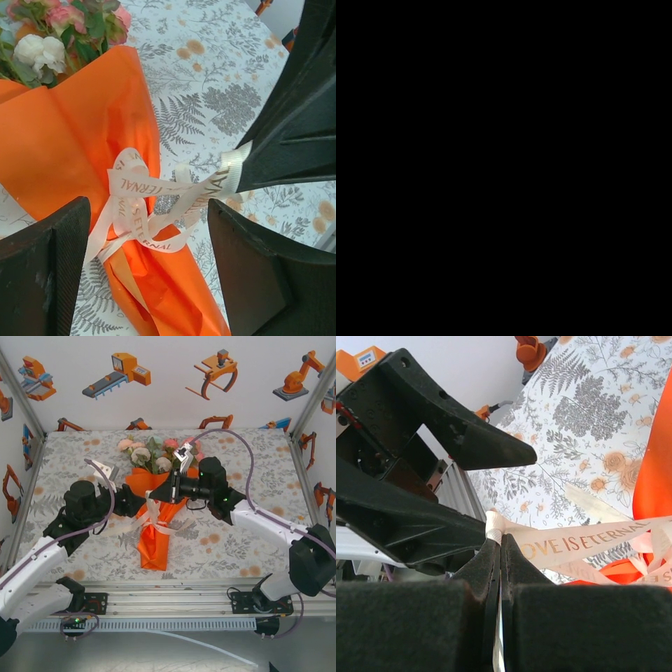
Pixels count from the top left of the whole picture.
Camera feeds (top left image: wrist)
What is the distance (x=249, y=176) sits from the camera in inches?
5.72

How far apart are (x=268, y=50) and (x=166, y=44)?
27.2 centimetres

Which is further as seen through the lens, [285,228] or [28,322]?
[285,228]

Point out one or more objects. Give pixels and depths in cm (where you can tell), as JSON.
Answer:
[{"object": "flowers", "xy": [40, 52], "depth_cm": 36.2}, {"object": "paper", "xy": [57, 147], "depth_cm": 27.4}, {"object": "ribbon", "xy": [155, 193]}, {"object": "table", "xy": [225, 98], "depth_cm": 53.9}]

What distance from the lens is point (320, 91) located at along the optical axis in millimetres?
134

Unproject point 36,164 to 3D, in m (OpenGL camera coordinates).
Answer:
(-0.128, 0.004, -0.256)

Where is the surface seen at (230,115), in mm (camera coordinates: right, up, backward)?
(116, 97, -523)

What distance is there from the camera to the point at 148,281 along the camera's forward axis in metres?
0.32

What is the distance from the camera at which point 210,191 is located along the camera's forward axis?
0.477 feet

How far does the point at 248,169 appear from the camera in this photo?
14.3 centimetres

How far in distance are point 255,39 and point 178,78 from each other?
0.28 metres

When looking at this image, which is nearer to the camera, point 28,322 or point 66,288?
point 28,322

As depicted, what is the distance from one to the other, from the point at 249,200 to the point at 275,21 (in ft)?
1.82

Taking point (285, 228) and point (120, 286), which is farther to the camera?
point (285, 228)

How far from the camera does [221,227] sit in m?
0.12

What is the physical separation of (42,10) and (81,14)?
5.7 cm

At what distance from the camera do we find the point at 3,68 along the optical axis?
347mm

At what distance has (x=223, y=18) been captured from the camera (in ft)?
2.12
